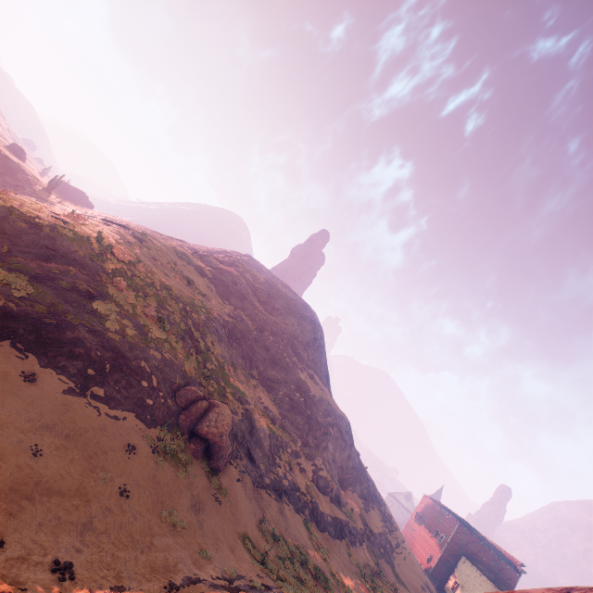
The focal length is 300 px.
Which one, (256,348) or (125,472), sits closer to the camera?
(125,472)

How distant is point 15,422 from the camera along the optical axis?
10773 mm

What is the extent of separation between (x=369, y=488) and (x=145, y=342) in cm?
4256

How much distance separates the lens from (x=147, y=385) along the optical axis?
17.8m

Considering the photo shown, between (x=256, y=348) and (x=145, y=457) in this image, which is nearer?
(x=145, y=457)

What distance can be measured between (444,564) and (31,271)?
72026 millimetres

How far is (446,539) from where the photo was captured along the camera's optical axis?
53406 millimetres

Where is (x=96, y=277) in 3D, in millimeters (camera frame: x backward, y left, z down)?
(-20062, 13511, -1285)

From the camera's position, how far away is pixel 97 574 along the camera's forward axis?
26.4ft

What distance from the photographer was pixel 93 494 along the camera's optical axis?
35.4 ft

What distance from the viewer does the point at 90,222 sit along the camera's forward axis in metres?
26.4

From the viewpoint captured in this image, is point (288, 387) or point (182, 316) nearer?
point (182, 316)

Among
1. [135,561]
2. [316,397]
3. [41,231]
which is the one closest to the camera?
[135,561]

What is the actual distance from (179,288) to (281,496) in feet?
70.2

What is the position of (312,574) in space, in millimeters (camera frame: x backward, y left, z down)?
(-18922, -1035, 17769)

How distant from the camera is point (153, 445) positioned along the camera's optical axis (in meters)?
15.9

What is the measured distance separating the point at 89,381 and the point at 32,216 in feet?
38.9

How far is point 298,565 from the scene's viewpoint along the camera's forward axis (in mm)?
18359

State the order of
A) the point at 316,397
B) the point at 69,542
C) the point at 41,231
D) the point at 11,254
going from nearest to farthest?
1. the point at 69,542
2. the point at 11,254
3. the point at 41,231
4. the point at 316,397

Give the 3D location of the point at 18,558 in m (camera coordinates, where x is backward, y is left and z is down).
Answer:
(-7.17, 6.71, 6.33)

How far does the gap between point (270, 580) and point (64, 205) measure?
5936 cm

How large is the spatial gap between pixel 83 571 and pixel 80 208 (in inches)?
2409

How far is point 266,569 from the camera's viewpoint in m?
15.1
